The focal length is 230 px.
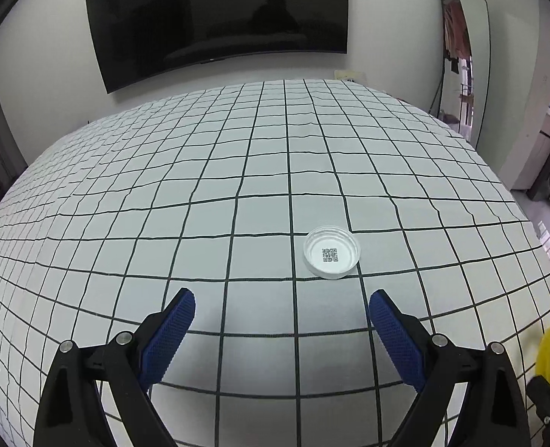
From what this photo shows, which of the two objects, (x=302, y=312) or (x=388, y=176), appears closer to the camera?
(x=302, y=312)

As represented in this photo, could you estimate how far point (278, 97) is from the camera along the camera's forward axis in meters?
0.390

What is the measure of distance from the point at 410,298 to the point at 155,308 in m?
0.180

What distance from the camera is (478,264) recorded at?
14.1cm

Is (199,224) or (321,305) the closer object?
(321,305)

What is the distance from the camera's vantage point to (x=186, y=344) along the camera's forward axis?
0.126 metres

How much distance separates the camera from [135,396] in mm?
40

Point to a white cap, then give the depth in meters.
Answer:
[332, 252], 0.163 meters

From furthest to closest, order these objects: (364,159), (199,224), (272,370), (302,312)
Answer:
(364,159) → (199,224) → (302,312) → (272,370)

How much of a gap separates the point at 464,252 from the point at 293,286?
152mm

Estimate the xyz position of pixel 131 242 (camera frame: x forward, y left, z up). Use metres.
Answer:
(0.184, 0.132, -0.017)

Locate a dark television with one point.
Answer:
(218, 24)

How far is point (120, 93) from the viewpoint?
1.057 metres

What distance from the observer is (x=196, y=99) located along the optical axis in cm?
43.2

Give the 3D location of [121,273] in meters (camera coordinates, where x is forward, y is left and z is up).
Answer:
(0.163, 0.131, -0.042)

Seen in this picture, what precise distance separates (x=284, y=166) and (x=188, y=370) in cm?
20.2

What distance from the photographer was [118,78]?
3.054ft

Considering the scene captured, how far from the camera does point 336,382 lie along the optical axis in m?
0.106

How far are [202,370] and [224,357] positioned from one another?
0.054 feet
